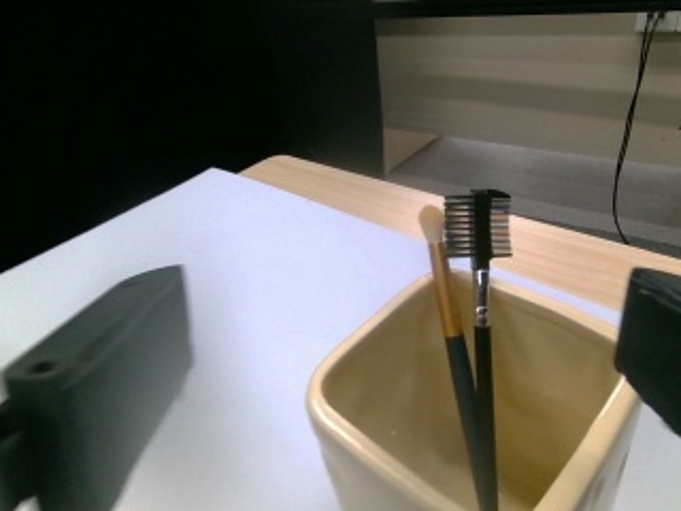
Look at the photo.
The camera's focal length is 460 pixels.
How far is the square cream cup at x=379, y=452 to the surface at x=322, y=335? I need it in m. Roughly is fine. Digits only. 0.20
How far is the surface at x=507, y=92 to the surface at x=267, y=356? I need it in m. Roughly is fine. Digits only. 1.31
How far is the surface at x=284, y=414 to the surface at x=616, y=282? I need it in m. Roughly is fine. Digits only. 0.26
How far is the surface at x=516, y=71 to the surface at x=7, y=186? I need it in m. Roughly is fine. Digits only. 1.25
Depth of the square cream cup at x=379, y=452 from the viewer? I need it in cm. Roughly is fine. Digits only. 12
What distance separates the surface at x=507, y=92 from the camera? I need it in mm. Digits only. 1362
